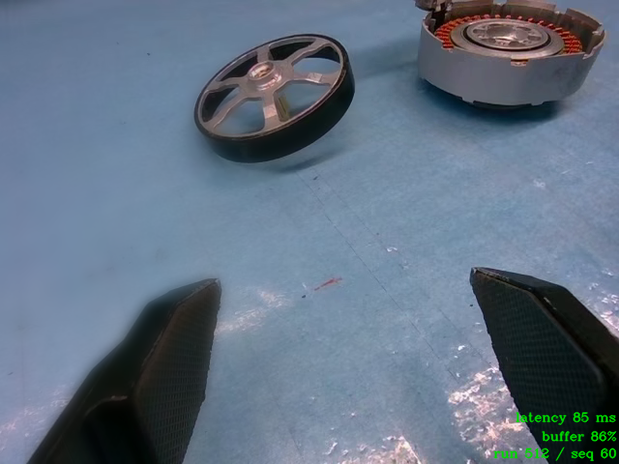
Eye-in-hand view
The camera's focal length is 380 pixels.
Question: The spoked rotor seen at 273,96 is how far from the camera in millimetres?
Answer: 182

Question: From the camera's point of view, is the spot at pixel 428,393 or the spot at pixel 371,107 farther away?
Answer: spot at pixel 371,107

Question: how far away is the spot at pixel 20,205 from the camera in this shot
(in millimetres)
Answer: 176

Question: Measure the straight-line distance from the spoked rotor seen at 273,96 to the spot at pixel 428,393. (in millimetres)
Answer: 144

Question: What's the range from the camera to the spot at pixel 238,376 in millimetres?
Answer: 121

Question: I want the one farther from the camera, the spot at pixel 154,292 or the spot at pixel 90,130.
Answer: spot at pixel 90,130

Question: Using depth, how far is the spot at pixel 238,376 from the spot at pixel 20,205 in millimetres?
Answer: 139

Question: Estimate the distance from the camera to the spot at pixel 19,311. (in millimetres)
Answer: 138

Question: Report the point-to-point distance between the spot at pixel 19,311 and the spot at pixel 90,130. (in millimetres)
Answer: 125

